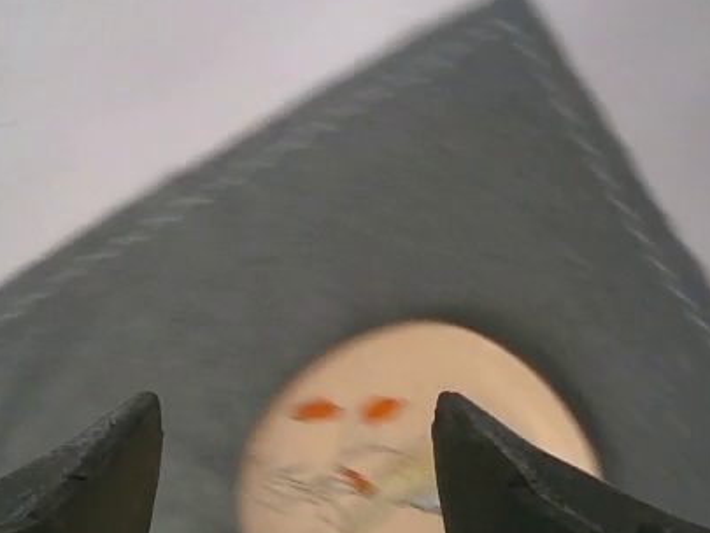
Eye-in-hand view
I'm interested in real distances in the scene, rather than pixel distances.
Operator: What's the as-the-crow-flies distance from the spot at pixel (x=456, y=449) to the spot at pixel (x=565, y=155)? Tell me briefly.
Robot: About 366 mm, straight-line.
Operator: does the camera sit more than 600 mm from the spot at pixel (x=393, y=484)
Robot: no
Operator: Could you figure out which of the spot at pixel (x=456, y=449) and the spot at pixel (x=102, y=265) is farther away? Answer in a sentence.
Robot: I'd go with the spot at pixel (x=102, y=265).
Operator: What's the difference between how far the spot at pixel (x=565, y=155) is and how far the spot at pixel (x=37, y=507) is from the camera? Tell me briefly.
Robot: About 378 mm further away.
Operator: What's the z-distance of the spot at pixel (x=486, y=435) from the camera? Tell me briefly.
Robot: Roughly 115 mm.
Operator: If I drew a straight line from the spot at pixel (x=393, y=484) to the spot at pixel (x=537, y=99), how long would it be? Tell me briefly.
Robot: roughly 263 mm
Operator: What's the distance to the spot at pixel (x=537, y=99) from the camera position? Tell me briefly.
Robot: Maybe 463 mm.
